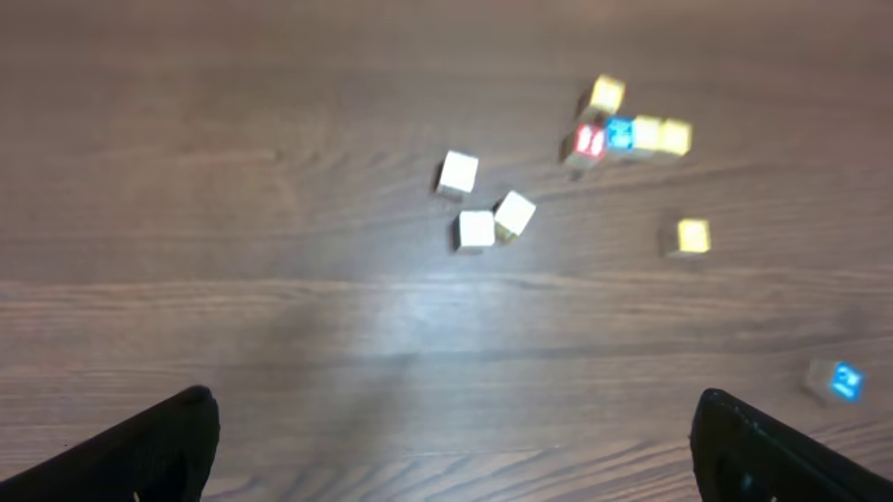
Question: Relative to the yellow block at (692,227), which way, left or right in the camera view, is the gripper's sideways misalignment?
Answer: left

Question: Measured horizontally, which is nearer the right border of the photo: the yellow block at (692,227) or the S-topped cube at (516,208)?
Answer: the yellow block

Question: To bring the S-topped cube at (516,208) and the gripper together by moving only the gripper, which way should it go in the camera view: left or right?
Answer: right

